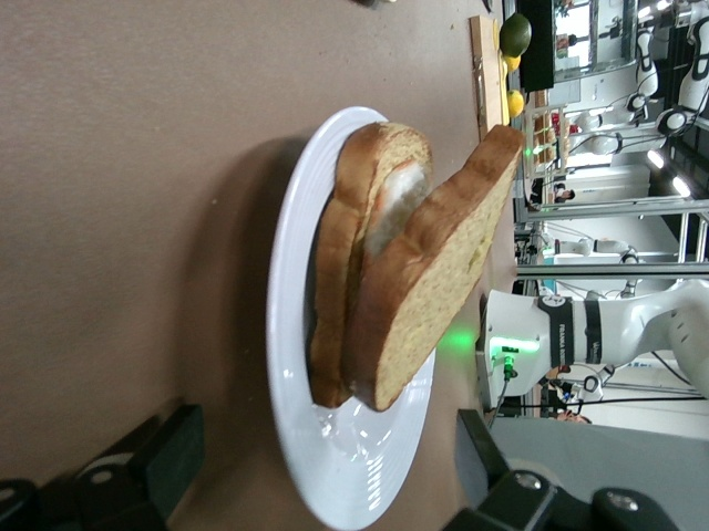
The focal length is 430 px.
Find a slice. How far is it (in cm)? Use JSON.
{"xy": [414, 288], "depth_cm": 17.4}
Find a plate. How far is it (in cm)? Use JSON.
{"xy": [348, 454], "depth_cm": 22.0}
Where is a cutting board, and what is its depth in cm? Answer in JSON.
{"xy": [489, 65], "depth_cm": 80.8}
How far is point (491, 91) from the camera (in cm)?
83.6
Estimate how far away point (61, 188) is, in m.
0.117
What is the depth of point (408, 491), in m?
0.384
